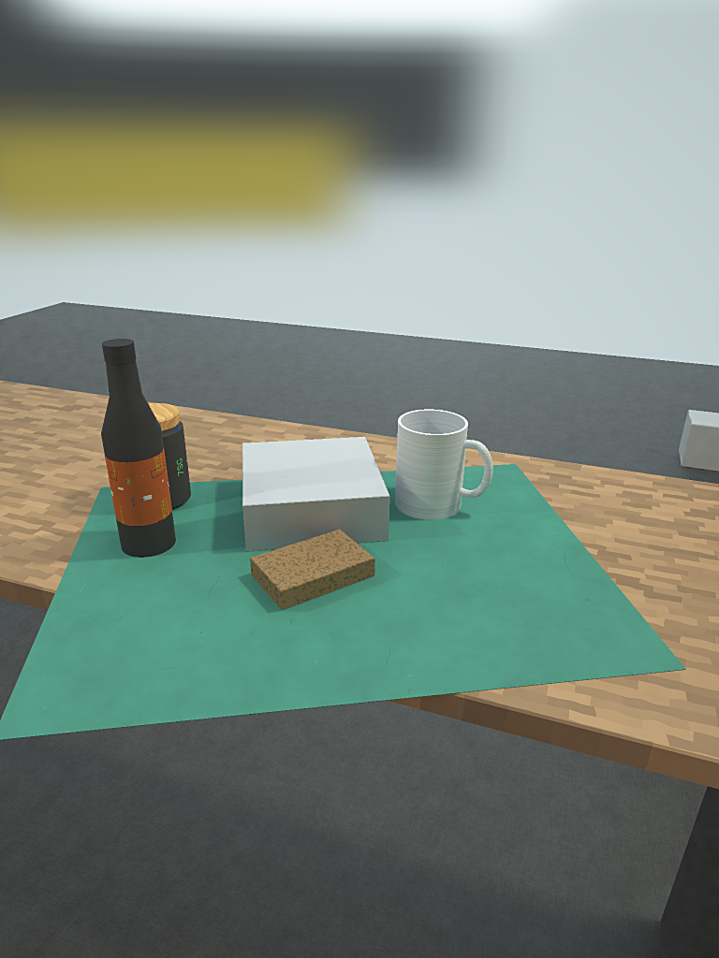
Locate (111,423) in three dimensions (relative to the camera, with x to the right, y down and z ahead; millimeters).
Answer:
(-249, -56, 674)

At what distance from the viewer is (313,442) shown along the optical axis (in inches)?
34.39

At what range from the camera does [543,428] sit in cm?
358.2

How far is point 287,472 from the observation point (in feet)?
2.603

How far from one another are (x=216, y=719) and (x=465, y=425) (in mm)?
1287

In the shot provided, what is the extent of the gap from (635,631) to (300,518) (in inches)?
14.03

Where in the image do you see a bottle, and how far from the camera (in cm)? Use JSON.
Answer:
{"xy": [135, 458], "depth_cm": 68.4}

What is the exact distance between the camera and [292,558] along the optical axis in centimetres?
69.3

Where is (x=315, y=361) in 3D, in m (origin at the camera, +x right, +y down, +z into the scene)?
(-0.302, -0.815, 4.656)

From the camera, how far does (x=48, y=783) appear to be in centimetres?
157.7

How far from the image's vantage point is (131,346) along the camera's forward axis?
2.155 feet

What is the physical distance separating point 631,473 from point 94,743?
4.756ft

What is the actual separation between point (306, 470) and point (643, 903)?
1193 mm

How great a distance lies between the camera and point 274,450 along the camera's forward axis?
0.851m

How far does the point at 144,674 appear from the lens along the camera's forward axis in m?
0.573

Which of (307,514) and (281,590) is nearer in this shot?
(281,590)

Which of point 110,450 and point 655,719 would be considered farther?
point 110,450

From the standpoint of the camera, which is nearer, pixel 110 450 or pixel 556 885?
pixel 110 450

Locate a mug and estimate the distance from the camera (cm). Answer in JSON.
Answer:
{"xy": [434, 464], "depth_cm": 78.2}
